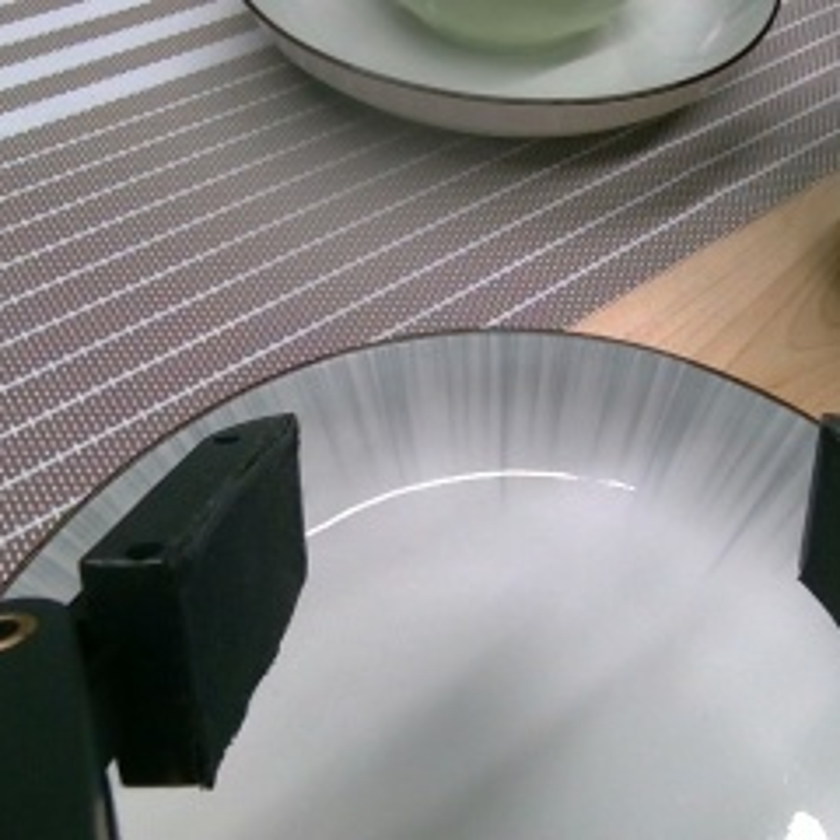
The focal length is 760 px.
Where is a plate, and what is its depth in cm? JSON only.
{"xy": [551, 78], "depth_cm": 24.9}
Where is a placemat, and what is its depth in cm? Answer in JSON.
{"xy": [120, 222], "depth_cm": 21.1}
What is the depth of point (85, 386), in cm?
18.3
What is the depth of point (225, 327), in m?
0.195
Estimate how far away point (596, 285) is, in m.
0.211
